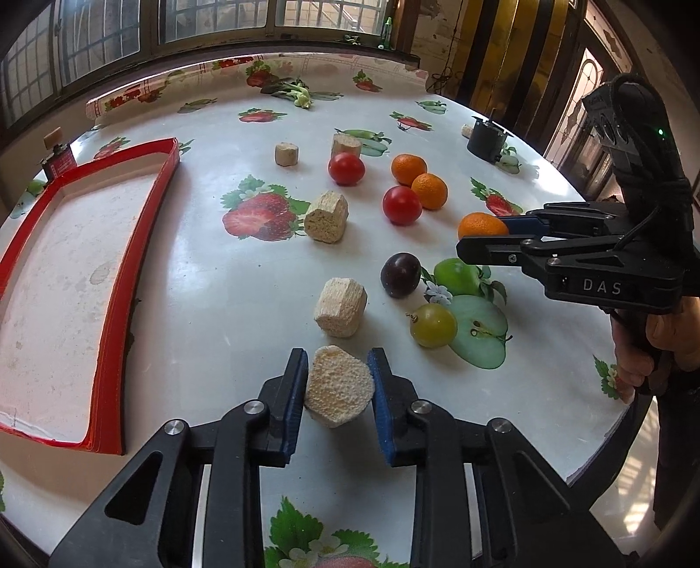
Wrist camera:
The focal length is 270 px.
### The pale beige block seen at 339,387 further away than the red tray seen at 131,280?
no

### How far off is the pale beige block seen at 339,387 from point 357,507 (metres)? Leave out the unit.
0.065

### Camera-to-point 353,190 range (metres)? Leave out the unit.
0.237

### At what distance from the camera does point 323,324 appear (metres)? Leave out the unit.
0.139

### please estimate depth for point 357,507
I need it in metres. Leave out the unit.
0.094

### How far are the red tray seen at 131,280 and point 353,190 from each other (metres)? Leave out the unit.
0.197

### How far is point 481,312 to point 154,288 (metres)? Leave out the unit.
0.226

